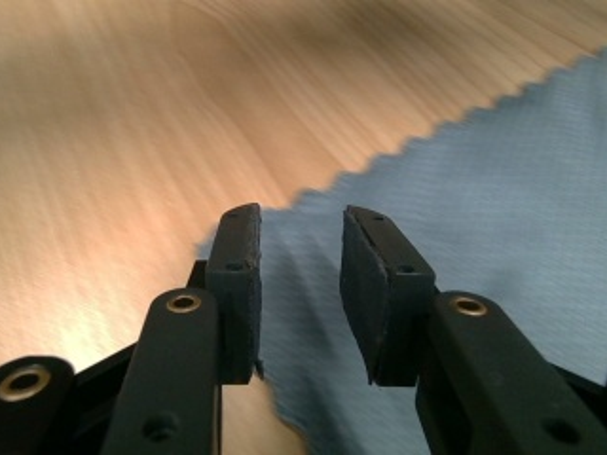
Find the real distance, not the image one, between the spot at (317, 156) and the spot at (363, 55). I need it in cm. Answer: 5.4 cm
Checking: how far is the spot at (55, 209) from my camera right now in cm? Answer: 12.1 cm
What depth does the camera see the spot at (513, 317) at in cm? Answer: 11.3 cm
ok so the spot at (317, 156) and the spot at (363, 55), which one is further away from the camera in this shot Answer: the spot at (363, 55)
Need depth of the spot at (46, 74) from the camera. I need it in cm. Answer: 15.0 cm
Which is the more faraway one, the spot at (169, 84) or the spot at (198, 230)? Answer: the spot at (169, 84)
